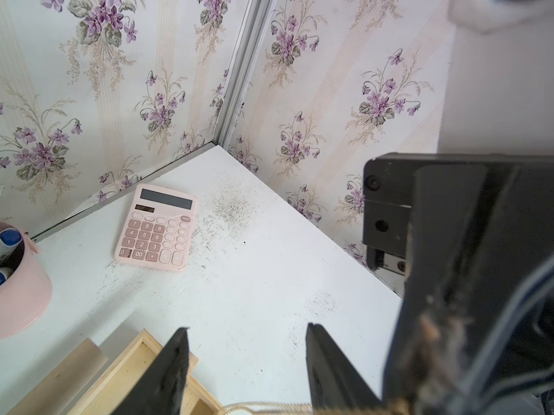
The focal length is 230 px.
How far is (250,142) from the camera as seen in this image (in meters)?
0.682

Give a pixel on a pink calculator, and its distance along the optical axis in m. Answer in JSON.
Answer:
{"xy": [157, 230], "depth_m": 0.409}

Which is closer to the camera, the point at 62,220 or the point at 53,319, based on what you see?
the point at 53,319

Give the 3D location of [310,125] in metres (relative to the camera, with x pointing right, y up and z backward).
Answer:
(0.079, 0.189, -0.585)

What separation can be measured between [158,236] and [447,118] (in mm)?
424

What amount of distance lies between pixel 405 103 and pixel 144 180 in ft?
1.872

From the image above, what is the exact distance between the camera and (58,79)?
26.5cm

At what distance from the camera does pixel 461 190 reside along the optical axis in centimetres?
8.3

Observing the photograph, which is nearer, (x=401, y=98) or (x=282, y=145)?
(x=401, y=98)

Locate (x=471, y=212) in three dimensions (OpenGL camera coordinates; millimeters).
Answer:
(56, -1, -75)

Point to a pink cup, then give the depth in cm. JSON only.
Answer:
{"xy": [9, 309], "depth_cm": 23.0}

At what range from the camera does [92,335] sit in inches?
11.88

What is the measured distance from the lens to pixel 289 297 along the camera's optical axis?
1.581ft

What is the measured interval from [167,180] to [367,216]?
0.487m

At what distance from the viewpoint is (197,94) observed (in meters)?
0.514

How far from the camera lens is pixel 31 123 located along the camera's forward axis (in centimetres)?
26.5

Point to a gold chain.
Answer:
[268,405]

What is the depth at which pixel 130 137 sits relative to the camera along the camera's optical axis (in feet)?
1.370

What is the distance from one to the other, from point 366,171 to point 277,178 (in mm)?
586

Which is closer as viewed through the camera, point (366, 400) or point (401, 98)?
point (366, 400)
